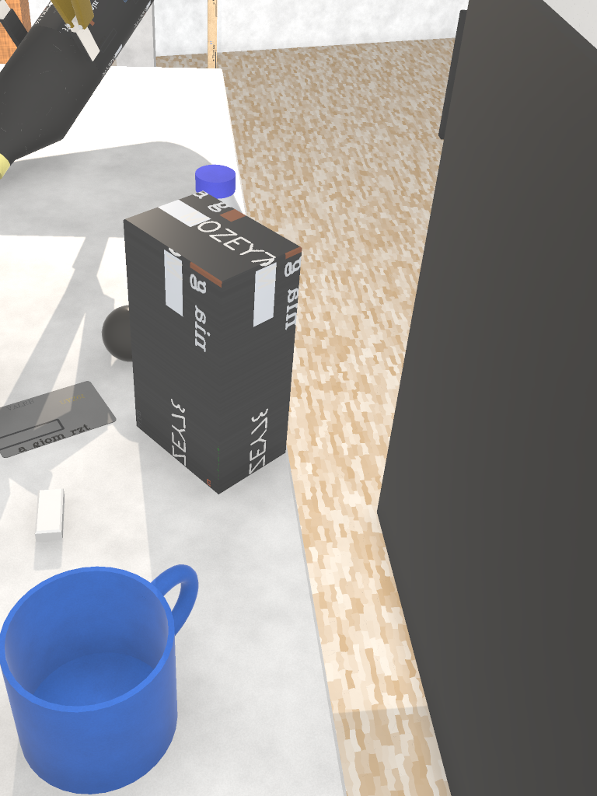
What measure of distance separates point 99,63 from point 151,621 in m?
0.697

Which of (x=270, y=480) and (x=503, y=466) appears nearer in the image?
(x=270, y=480)

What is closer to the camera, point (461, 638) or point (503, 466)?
point (503, 466)

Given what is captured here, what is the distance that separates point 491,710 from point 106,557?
83.6cm

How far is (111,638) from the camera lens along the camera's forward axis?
1.637ft

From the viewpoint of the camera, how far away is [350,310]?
247.3cm

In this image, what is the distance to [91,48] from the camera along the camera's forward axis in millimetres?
929

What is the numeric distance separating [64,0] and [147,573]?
1.994 ft

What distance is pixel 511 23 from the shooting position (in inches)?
42.73

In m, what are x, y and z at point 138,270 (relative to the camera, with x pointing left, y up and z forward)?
(0.101, 0.081, 0.564)

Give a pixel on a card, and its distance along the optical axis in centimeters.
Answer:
[51,418], 66.1 centimeters

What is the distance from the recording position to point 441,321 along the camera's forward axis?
4.606ft

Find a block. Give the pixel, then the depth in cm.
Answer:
[50, 514], 57.6 cm

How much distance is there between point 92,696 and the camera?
0.486 m

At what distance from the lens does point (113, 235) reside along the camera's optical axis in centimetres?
87.2

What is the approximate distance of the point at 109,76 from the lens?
1189 mm

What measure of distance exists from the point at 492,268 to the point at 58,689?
0.855m

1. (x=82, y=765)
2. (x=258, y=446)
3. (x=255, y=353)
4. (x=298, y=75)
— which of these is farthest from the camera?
(x=298, y=75)

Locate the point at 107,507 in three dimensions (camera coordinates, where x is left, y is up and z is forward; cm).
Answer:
(12.8, -7.3, 59.8)
